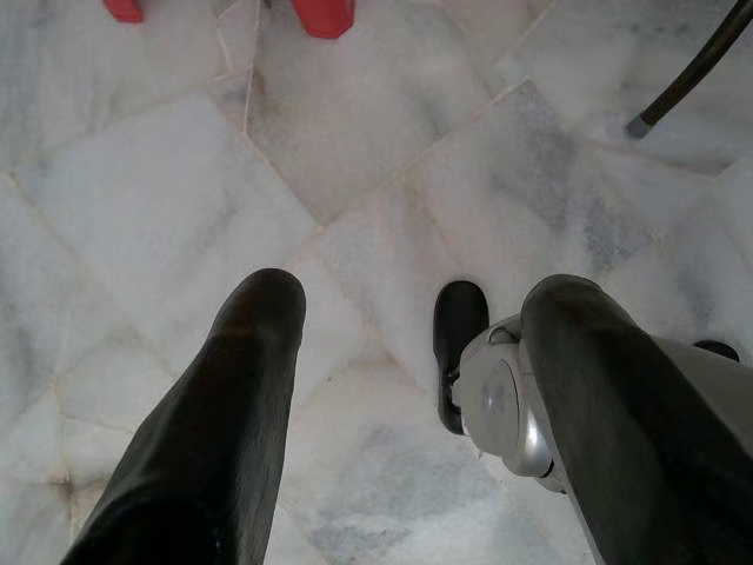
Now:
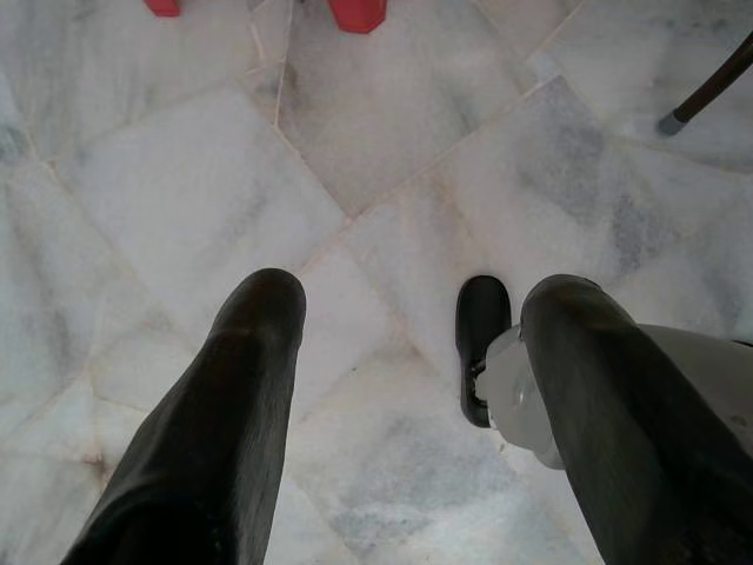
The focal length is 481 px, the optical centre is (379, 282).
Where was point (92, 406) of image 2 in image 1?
[58, 425]
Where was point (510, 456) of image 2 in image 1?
[488, 462]
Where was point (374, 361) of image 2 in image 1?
[350, 371]
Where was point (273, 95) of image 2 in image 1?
[241, 102]
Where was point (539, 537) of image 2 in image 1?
[520, 543]
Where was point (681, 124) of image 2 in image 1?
[649, 126]
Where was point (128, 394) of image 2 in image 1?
[97, 412]
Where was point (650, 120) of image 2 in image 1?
[618, 123]
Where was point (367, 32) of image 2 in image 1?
[335, 37]
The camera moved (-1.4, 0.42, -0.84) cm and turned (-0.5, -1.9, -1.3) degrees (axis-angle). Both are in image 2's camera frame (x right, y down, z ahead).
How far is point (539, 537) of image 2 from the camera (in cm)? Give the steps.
Match in image 1: (520, 543)
Lens distortion: small
Without the rotation = (520, 543) rotated by (0.5, 1.9, 1.3) degrees = (531, 544)
Shift in x = 531 - 539 = -8 px, too small to triangulate
Depth by eye ≈ 63.0 cm
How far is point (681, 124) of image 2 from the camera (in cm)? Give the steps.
Match in image 1: (649, 126)
Lens distortion: small
Without the rotation = (649, 126) rotated by (0.5, 1.9, 1.3) degrees = (675, 125)
Shift in x = 675 - 681 = -6 px, too small to triangulate
Depth by eye ≈ 59.3 cm
